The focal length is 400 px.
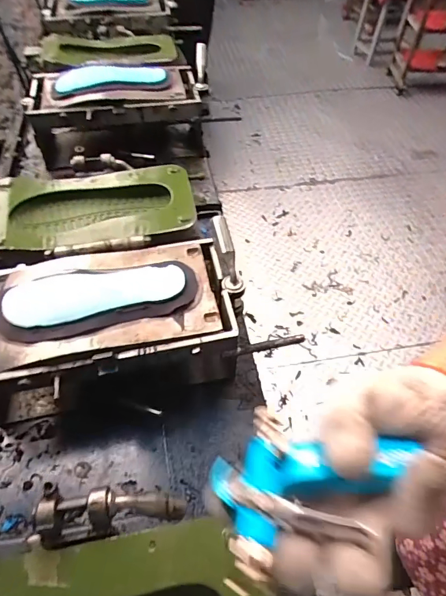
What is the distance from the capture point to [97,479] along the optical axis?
57.6 cm

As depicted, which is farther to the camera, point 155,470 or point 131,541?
point 155,470

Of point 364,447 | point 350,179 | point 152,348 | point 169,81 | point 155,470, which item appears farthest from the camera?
point 350,179

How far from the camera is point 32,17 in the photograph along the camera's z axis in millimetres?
2168

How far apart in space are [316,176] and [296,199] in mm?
328

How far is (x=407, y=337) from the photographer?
1590 millimetres

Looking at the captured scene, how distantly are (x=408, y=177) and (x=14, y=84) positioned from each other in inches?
86.01

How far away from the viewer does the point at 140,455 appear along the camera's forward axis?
60.5 centimetres

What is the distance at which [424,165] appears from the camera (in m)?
2.553

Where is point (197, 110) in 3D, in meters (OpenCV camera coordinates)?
(-0.066, -0.492, 1.047)

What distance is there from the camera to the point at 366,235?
198.2cm

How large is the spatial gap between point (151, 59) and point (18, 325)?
3.253 feet

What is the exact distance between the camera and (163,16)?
156.0 centimetres

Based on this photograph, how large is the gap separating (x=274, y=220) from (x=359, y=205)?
512 mm

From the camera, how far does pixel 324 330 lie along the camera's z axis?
1.606m

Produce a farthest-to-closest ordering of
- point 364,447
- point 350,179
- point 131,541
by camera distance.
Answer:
1. point 350,179
2. point 131,541
3. point 364,447

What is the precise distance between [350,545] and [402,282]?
1.749 m

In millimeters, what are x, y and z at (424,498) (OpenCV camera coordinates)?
(108, 107, 213)

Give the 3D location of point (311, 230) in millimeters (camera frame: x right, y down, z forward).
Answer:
(451, -345, 2035)

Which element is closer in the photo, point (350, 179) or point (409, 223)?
point (409, 223)

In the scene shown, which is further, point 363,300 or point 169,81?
point 363,300

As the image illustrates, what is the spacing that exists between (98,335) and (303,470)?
35.9 centimetres

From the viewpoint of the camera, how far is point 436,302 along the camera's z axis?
1.700 meters
